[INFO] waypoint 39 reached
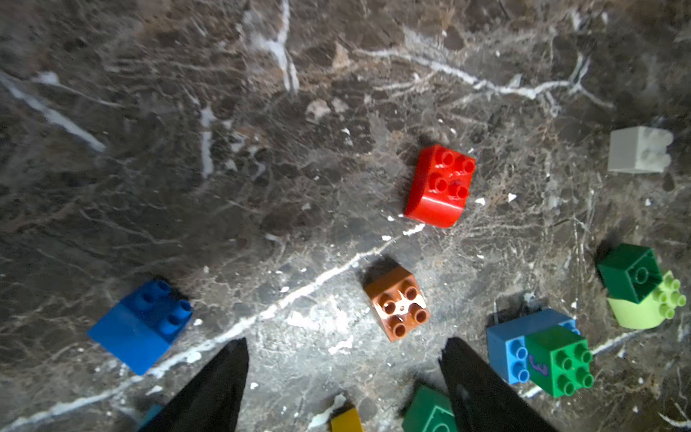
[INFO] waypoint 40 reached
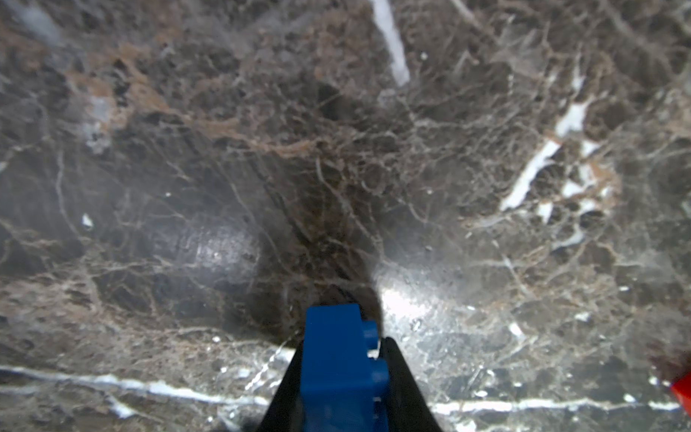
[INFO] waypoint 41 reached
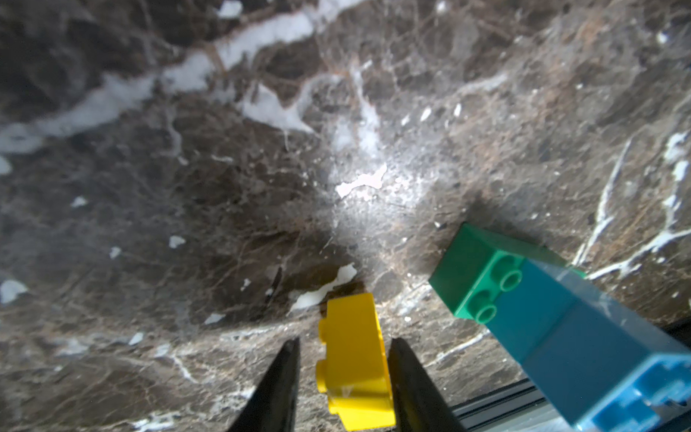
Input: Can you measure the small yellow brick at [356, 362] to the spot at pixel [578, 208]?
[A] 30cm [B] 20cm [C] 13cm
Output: C
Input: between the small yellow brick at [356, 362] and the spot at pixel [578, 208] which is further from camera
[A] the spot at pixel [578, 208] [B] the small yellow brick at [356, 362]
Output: A
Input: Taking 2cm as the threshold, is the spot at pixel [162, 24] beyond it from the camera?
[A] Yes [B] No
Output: A
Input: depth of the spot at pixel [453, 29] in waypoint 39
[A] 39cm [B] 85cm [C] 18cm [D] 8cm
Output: C
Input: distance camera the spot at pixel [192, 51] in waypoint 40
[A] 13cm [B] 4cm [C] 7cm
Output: C
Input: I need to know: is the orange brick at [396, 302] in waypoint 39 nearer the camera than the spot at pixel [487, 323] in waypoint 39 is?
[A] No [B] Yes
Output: B
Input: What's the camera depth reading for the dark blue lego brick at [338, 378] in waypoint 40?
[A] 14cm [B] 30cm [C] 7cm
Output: C
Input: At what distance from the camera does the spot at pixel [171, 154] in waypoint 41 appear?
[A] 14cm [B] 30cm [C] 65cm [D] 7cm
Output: D
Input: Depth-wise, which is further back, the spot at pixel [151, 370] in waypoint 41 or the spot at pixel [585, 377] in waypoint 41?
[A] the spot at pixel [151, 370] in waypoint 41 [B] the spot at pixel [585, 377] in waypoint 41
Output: A
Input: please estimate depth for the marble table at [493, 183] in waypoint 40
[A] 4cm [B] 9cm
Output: B
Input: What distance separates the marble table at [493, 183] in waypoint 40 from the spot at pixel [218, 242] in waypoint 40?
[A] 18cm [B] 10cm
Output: B
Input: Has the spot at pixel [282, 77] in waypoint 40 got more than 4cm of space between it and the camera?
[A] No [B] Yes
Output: B
